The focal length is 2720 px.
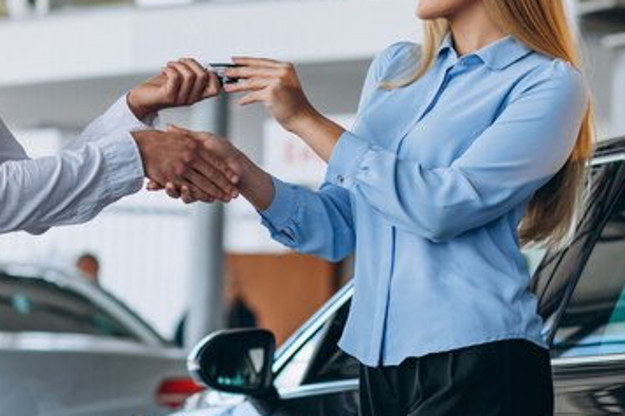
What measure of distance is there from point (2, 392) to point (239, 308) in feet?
29.9

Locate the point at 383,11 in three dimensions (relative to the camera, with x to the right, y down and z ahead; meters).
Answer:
(0.37, -1.03, 14.26)

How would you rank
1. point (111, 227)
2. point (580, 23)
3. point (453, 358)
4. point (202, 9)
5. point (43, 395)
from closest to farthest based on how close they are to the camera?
point (453, 358)
point (43, 395)
point (580, 23)
point (202, 9)
point (111, 227)

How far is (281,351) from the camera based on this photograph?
5911mm

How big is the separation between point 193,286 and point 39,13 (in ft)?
6.61

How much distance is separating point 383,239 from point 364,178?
159 millimetres

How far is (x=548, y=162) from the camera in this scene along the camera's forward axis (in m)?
4.05

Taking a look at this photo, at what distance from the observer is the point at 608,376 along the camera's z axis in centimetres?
463

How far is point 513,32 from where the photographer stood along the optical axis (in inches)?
164

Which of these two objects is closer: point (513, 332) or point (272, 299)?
point (513, 332)

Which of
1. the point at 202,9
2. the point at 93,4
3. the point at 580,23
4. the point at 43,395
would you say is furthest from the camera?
the point at 93,4

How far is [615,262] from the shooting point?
16.8ft

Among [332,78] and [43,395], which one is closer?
[43,395]

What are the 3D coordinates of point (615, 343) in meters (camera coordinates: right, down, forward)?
(0.54, 0.24, 4.91)

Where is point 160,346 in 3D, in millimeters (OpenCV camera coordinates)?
(-614, 561, 11003)

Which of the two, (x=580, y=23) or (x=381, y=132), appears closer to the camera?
(x=381, y=132)

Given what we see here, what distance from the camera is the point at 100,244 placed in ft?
88.8

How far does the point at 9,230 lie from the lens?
4.08 metres

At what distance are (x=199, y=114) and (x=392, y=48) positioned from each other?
12546 millimetres

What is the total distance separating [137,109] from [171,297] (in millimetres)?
22984

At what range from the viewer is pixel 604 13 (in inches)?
517

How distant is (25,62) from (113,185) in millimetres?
12918

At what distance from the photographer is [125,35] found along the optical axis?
16085 millimetres
